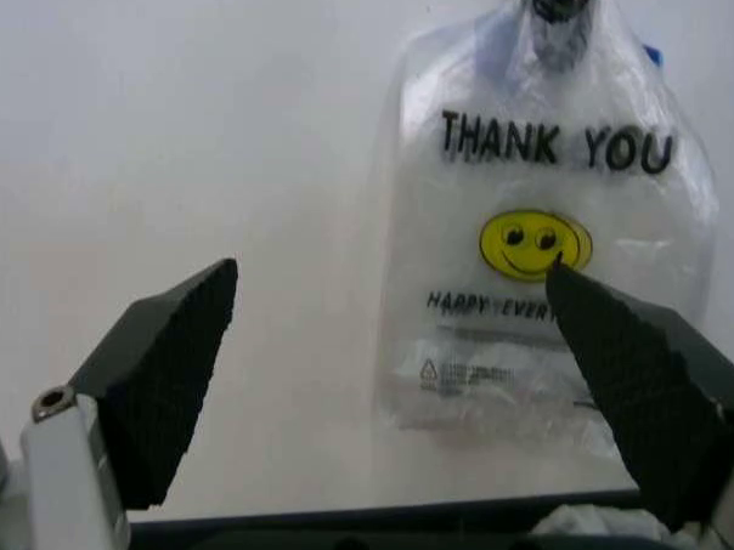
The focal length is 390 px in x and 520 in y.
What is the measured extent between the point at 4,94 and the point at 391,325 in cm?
43.0

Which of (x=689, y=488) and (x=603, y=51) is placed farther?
(x=603, y=51)

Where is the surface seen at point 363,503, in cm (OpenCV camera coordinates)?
(-0.5, 24.6, 56.6)

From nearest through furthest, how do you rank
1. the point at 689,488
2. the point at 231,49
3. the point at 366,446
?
the point at 689,488 < the point at 231,49 < the point at 366,446

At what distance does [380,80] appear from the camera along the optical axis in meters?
0.415

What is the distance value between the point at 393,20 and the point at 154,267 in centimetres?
32.9

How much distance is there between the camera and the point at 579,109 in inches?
16.27

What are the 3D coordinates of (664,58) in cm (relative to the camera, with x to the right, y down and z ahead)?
(33.3, -18.2, 44.7)

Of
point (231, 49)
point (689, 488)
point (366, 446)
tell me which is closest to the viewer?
point (689, 488)

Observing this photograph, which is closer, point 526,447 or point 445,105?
point 445,105

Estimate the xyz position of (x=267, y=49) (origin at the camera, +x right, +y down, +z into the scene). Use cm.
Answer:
(-10.1, -17.1, 39.2)

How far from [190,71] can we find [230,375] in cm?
26.6

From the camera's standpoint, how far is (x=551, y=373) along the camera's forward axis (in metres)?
0.460

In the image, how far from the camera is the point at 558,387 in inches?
18.08

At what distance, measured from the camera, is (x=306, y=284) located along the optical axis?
1.528ft

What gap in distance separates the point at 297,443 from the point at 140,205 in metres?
0.292

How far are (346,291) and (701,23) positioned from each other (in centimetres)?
45.5

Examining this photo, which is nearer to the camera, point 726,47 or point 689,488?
point 689,488

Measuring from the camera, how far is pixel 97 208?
16.21 inches

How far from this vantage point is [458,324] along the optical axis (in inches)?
18.08

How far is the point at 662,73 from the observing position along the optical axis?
451 millimetres

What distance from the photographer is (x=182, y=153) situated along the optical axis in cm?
40.9

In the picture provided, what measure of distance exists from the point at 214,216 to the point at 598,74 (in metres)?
0.421
